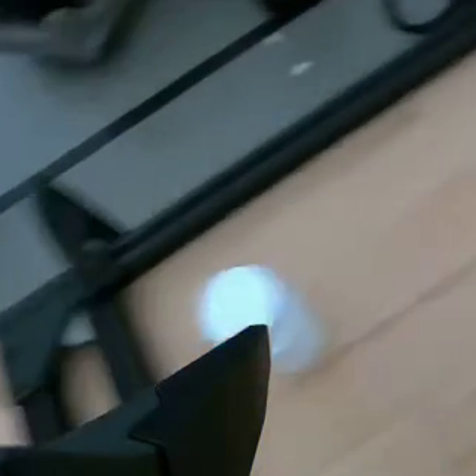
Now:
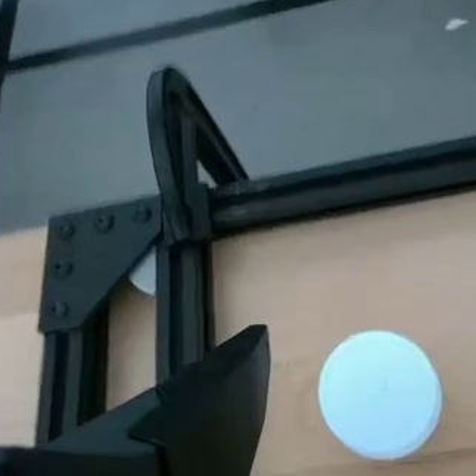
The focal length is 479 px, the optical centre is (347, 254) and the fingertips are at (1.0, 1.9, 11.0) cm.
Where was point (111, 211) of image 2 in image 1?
[35, 296]
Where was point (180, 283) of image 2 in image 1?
[107, 328]
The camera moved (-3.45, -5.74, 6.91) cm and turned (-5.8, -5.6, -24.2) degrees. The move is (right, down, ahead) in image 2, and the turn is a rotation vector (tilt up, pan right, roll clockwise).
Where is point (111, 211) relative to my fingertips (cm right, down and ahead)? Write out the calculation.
In image 1: (35, 296)
Lens distortion: small
Without the rotation = (35, 296) rotated by (5.8, 5.6, 24.2) degrees = (114, 132)
Shift in y = 132 - 211 = -79 px
Pixels from centre = 132 - 254 = -122 px
Depth = (focal length · move down - pixels from centre · move ahead) / shift = (479 · (-5.74) - (-122) · 6.91) / (-79) = (-2749.46 - (-843.02)) / (-79) = -1906.44 / (-79) = 24.1 cm
Right of the camera = (x - centre x) · depth / focal length = (111 - 347) · 24.1 / 479 = -11.9 cm
Down from the camera = (y - centre y) · depth / focal length = (211 - 254) · 24.1 / 479 = -2.2 cm
From the fingertips = (right, down, depth) - fingertips = (-11.9, -2.2, 24.1) - (1.0, 1.9, 11.0) = (-12.9, -4.1, 13.1) cm
Between the fingers? no
